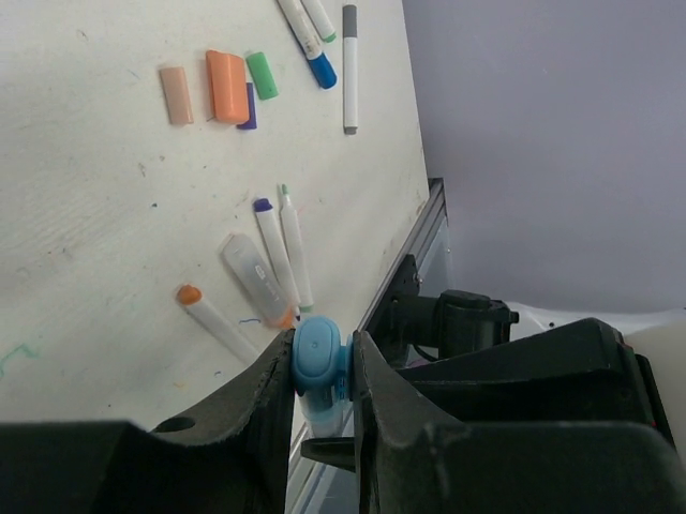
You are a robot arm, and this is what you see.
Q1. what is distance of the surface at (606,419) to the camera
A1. 0.154 m.

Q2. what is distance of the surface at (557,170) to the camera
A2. 0.638 m.

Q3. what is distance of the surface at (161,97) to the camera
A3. 0.233 m.

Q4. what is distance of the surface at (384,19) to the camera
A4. 0.492 m.

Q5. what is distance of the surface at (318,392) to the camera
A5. 0.127 m.

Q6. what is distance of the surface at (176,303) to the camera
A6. 0.251 m.

